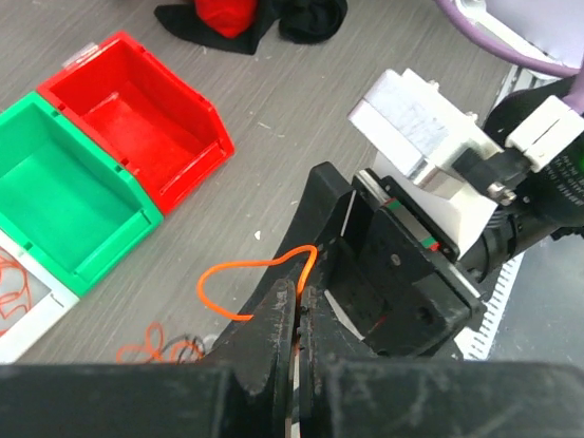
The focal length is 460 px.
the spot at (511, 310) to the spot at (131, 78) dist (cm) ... 58
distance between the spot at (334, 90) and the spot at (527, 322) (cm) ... 42
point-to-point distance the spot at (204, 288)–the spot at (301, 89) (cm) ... 31
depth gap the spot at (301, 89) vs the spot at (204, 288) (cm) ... 12
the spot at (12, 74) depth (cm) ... 57
